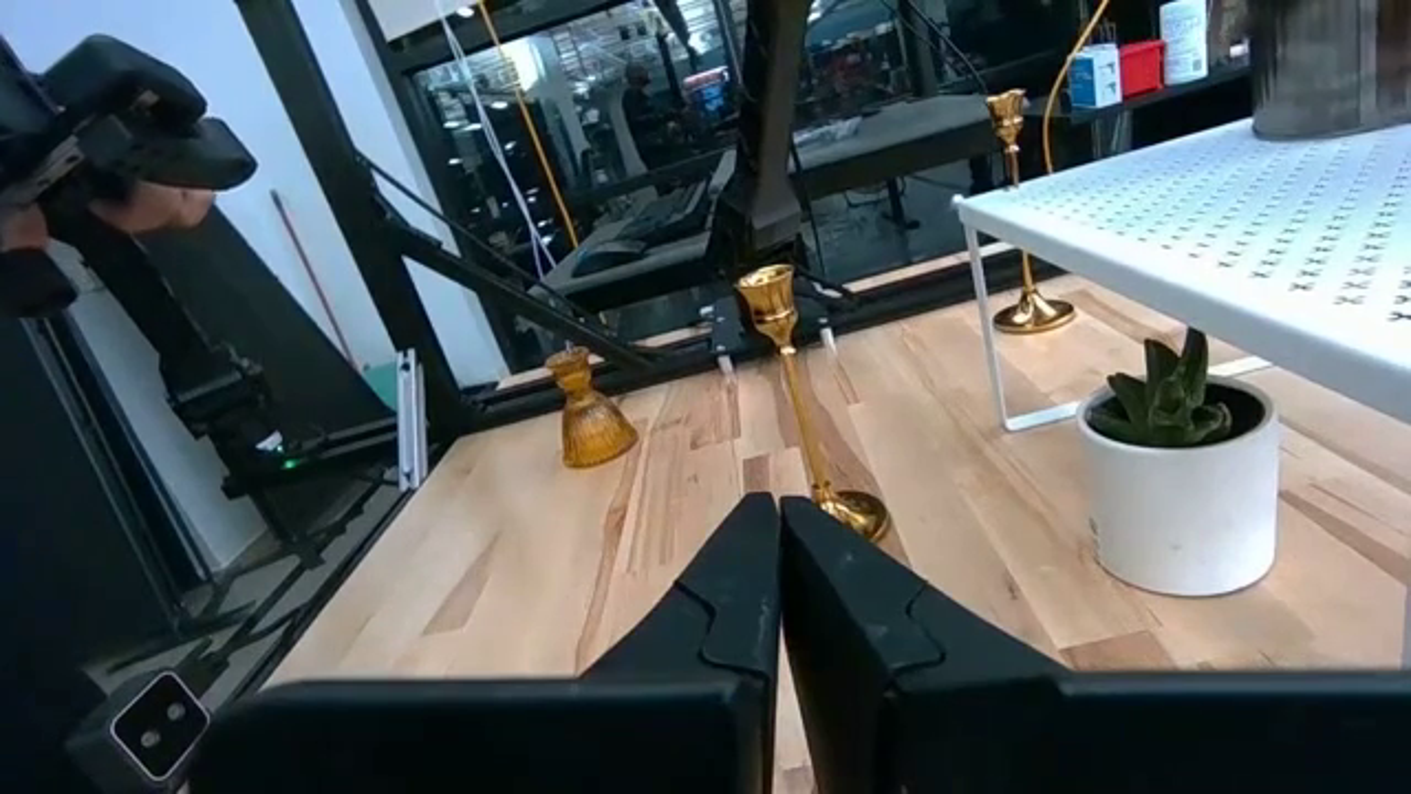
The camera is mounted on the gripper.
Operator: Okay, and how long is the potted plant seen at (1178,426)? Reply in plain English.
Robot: In the real world, the longest dimension of the potted plant seen at (1178,426) is about 108 mm.
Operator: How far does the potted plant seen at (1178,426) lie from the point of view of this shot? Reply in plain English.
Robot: The depth of the potted plant seen at (1178,426) is 292 mm.
